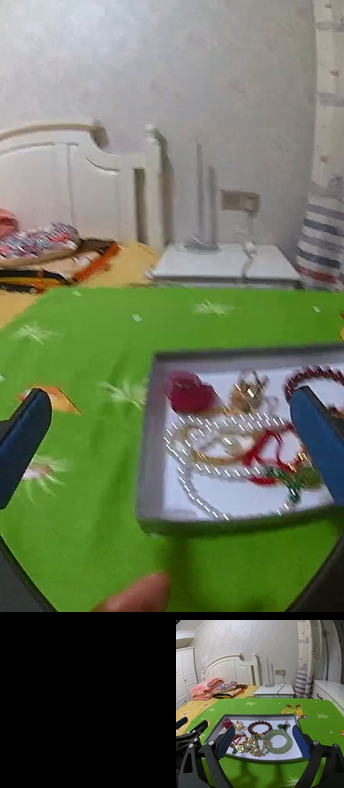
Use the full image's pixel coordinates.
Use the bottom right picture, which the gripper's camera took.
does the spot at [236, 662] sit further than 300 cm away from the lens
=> No.
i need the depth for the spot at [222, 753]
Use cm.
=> That's 6.7 cm.
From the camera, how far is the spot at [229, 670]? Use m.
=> 1.393 m, roughly.
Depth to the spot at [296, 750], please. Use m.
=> Its depth is about 0.175 m.
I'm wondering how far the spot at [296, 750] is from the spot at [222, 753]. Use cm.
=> Just about 19.2 cm.
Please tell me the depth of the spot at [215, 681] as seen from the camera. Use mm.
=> 1341 mm, roughly.
